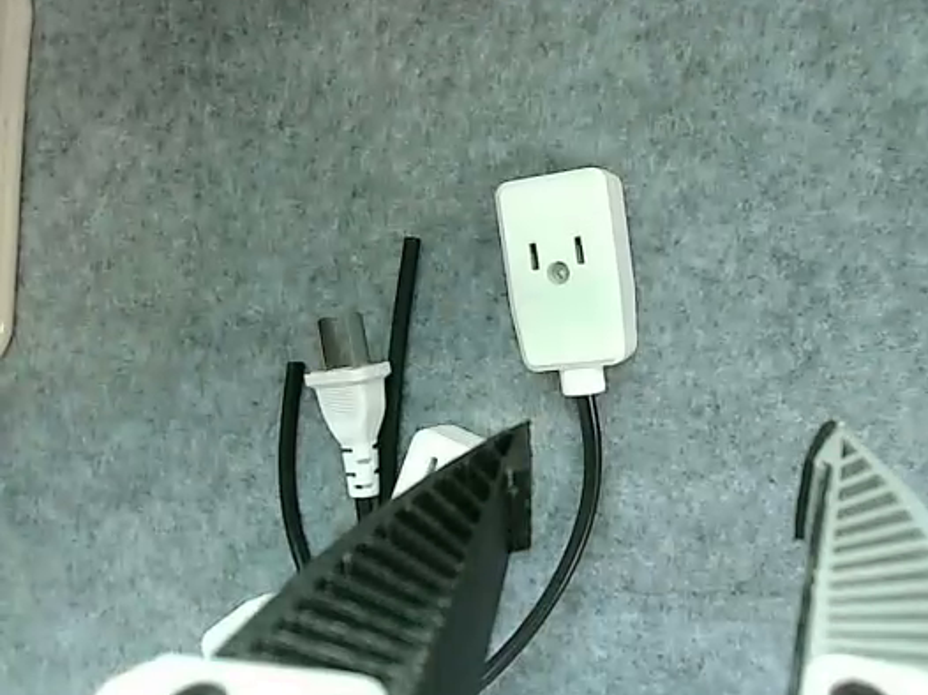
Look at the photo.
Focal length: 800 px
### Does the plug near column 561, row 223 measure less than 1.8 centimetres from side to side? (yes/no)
no

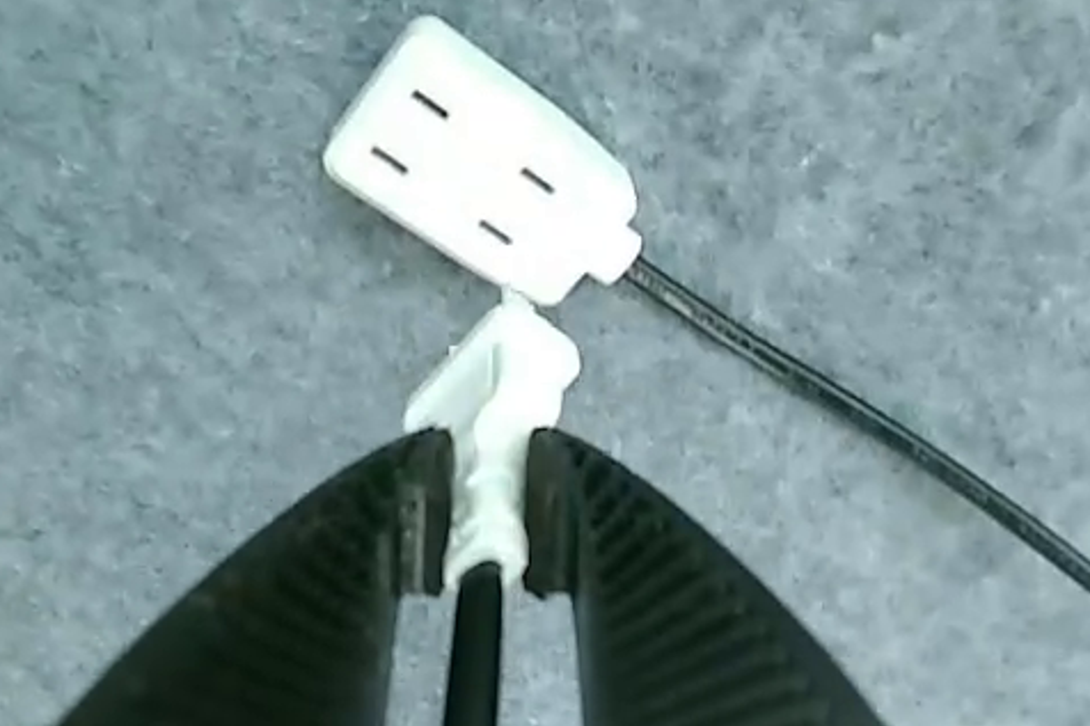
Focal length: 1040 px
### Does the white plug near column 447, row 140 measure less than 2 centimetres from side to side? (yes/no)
no

